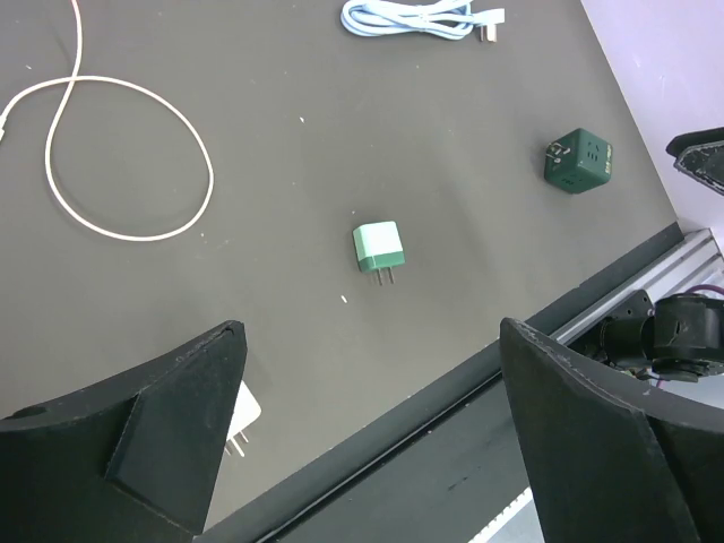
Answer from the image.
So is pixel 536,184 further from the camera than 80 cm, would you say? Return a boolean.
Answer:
False
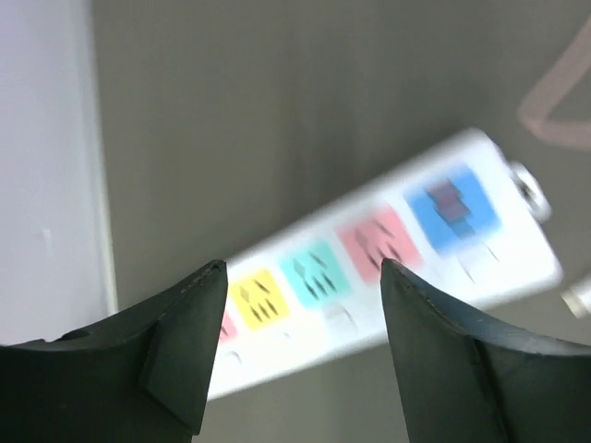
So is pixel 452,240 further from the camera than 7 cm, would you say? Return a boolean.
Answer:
True
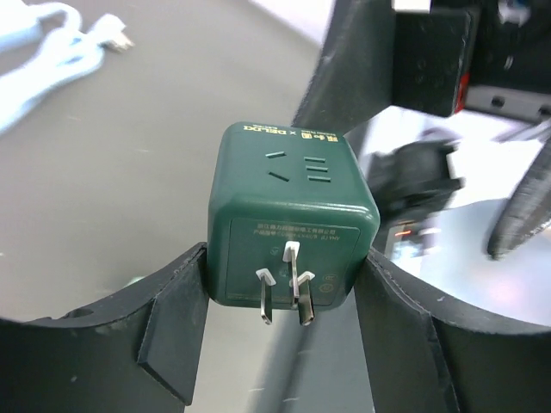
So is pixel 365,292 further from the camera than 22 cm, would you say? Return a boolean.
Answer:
False
